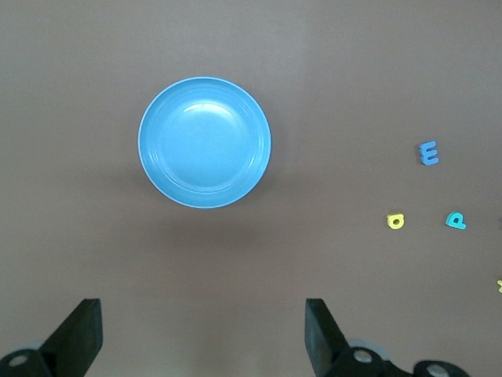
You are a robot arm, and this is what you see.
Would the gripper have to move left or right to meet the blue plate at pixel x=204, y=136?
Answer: Left
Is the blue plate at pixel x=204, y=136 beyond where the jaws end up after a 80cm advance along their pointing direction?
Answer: No
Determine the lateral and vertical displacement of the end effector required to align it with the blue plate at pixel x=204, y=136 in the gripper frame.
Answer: Left 2.4cm / up 9.0cm
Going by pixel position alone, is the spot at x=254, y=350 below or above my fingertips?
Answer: Below
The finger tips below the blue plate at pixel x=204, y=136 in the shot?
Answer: Yes
